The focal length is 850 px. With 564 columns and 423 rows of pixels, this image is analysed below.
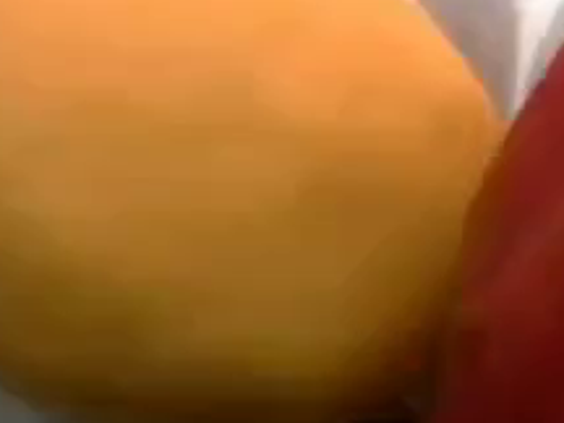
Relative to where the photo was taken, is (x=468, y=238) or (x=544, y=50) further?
(x=544, y=50)

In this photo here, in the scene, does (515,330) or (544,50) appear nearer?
(515,330)

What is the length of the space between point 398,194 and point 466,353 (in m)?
0.018

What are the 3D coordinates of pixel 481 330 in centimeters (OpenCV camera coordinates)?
(1.7, 1.0, 7.2)

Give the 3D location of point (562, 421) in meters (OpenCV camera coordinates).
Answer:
(0.022, 0.017, 0.063)

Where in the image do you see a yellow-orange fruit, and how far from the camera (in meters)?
(71,139), 0.079 meters

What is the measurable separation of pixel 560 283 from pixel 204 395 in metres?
0.038

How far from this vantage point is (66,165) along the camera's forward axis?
7.9cm

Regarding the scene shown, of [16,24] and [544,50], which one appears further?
[544,50]

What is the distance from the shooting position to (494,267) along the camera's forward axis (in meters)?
0.073

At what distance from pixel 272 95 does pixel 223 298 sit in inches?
0.76

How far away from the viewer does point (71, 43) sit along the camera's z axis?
80 mm

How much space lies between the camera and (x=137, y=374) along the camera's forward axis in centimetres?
8.4

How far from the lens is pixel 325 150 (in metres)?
0.081

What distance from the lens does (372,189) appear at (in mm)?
82

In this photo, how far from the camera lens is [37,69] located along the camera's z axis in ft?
0.259

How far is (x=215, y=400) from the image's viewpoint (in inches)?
3.37

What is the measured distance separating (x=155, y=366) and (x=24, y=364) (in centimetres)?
1.3
